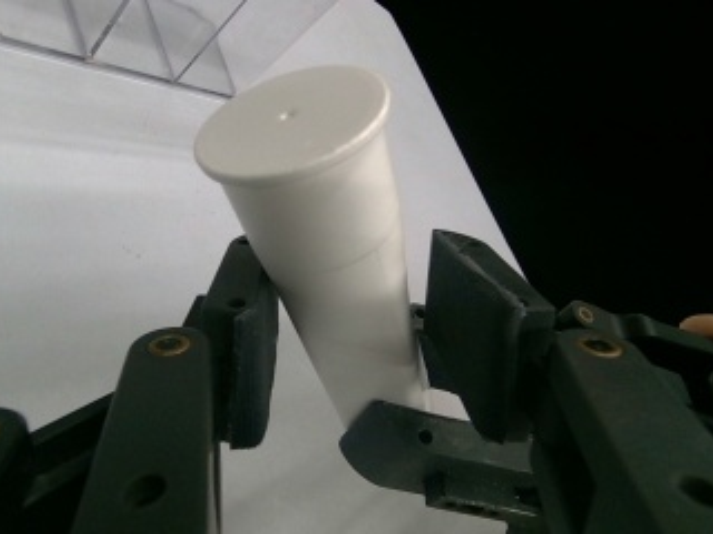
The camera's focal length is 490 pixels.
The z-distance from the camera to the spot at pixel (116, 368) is 14.7 centimeters.
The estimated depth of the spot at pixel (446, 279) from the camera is 9.7 centimeters.
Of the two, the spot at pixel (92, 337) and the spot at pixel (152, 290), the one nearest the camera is the spot at pixel (92, 337).
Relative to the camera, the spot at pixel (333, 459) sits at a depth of 20.3 centimeters.
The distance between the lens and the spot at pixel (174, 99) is 21.8 centimeters.
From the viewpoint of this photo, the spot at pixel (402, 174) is 38.3 centimeters away.
